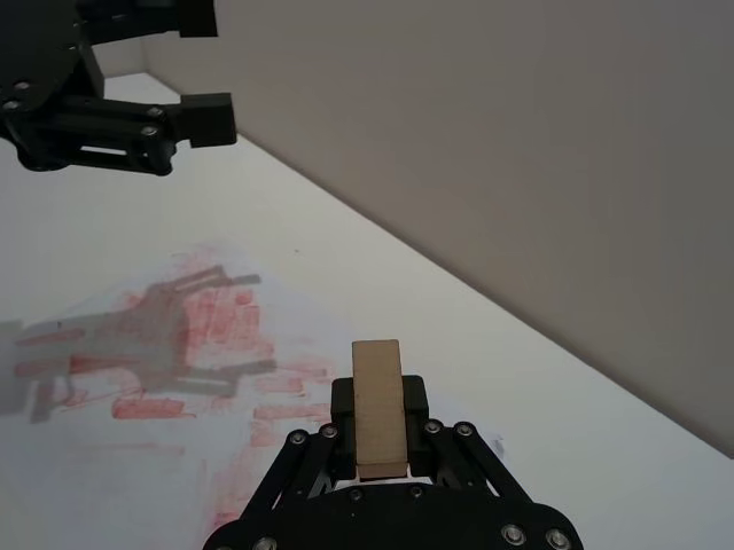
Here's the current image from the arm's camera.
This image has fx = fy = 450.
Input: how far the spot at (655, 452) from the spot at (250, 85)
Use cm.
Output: Somewhere around 44.2 cm.
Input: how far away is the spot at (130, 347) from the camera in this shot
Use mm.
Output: Maybe 286 mm.
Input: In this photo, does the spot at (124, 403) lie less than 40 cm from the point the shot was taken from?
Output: Yes.
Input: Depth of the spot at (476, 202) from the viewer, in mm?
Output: Maybe 320 mm.
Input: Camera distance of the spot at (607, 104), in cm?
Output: 23.4 cm from the camera.
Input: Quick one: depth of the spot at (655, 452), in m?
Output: Depth: 0.275 m.
